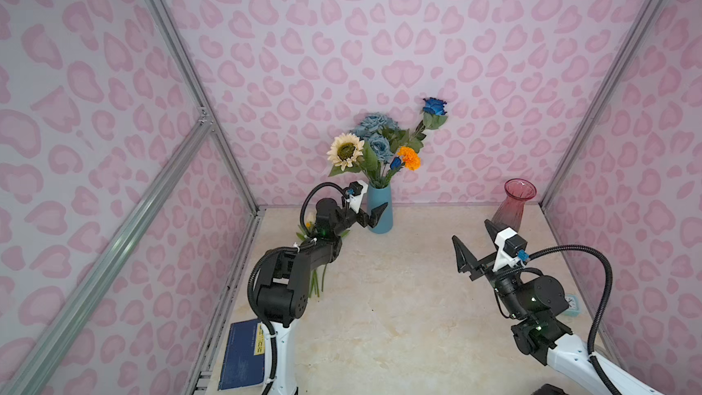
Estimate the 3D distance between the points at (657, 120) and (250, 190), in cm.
128.7
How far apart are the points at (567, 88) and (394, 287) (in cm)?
80.7
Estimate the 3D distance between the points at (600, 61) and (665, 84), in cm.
18.2
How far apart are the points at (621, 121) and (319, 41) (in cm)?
88.3
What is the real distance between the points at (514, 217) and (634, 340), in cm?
47.8
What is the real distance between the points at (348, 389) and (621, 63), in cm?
114.8
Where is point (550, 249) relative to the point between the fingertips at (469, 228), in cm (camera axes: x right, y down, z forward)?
9.7, 3.8, -14.8
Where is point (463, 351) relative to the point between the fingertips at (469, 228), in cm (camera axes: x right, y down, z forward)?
3.6, 34.9, 19.5
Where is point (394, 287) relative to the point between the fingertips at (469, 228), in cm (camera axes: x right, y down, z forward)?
-15.6, 19.1, 32.1
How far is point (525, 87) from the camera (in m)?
0.918
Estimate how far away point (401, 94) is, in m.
0.930
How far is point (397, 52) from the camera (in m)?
0.843
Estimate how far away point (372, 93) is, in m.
0.930
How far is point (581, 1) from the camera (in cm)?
75.8
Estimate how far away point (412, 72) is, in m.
0.883
